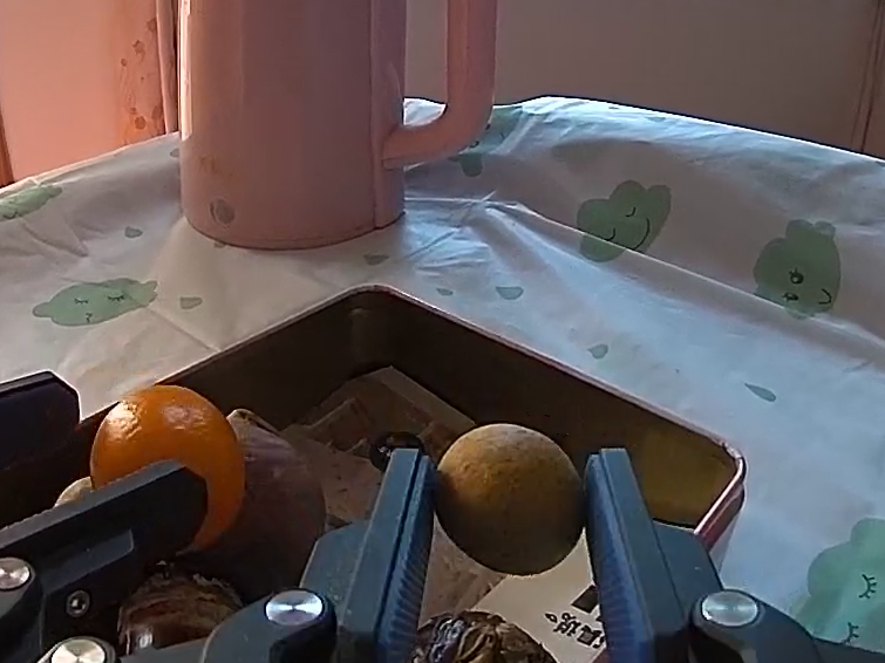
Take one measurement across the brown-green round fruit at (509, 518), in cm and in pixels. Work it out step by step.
Physical size ≈ 2.6 cm
Edges: (509, 423), (509, 575)
Apparent size = 575 - 423 = 152 px
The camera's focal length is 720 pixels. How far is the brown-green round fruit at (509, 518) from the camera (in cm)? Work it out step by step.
Distance from the camera = focal length * physical size / apparent size = 720 * 2.6 / 152 = 12.3 cm
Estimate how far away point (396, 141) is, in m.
0.387
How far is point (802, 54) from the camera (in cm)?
181.1
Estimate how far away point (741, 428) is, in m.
0.249
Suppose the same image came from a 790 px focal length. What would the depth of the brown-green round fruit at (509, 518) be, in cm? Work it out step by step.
Distance from the camera = focal length * physical size / apparent size = 790 * 2.6 / 152 = 13.5 cm
